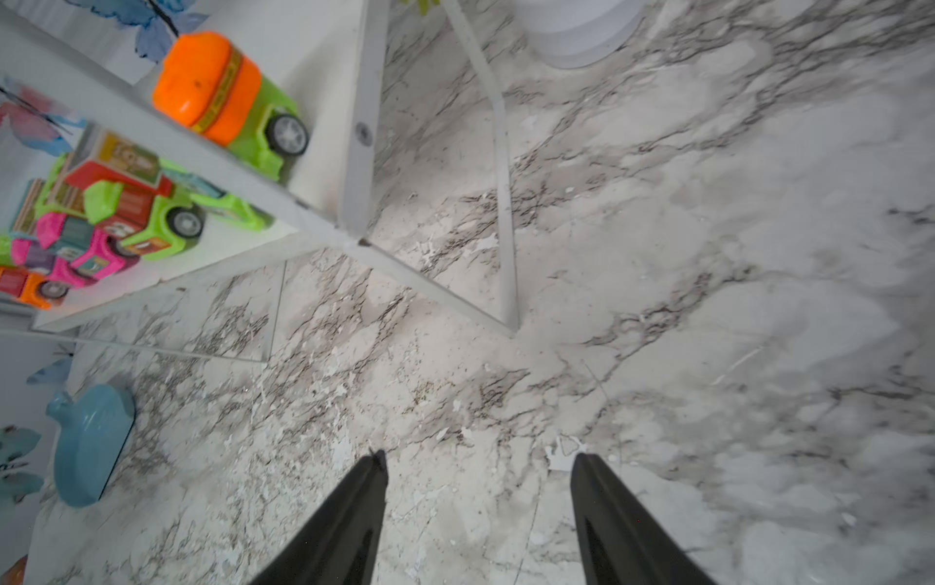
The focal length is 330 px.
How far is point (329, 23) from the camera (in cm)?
14.6
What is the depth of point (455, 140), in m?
0.321
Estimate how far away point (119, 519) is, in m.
0.398
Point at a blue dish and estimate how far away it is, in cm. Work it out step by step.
Location: (95, 421)
Edges: (88, 390), (100, 496)
Size in the image = √((100 - 88)² + (496 - 390)²) = 107 px
Real size ≈ 14.6 cm
Depth = focal length × real size / size in the image = 330 × 14.6 / 107 = 45.0 cm
